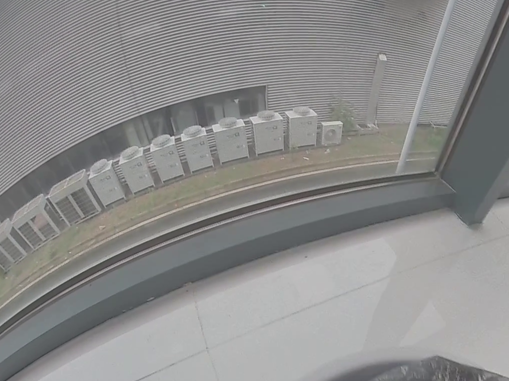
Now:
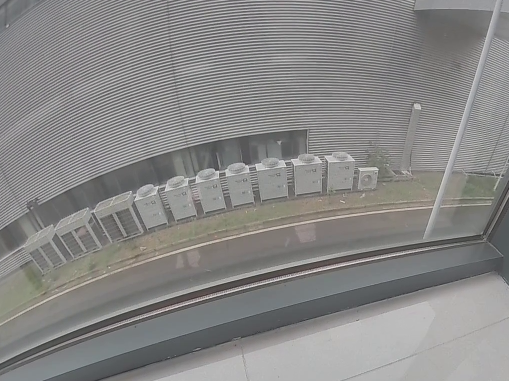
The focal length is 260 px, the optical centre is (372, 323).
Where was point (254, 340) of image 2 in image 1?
[205, 284]
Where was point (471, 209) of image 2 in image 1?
[421, 146]
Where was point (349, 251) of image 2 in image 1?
[297, 191]
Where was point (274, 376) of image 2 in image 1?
[225, 316]
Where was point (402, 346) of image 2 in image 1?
[352, 279]
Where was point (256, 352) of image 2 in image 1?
[207, 295]
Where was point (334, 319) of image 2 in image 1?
[283, 257]
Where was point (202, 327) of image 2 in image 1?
[154, 275]
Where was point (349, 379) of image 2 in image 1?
[299, 312]
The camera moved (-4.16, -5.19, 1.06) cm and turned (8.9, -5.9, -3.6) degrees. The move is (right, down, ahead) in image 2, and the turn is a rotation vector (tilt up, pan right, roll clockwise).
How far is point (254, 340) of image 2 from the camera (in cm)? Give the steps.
Same point in image 1: (205, 284)
Lens distortion: too large to triangulate
Estimated depth ≈ 45.4 cm
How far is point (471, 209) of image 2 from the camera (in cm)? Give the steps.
Same point in image 1: (421, 146)
Lens distortion: too large to triangulate
Estimated depth ≈ 60.3 cm
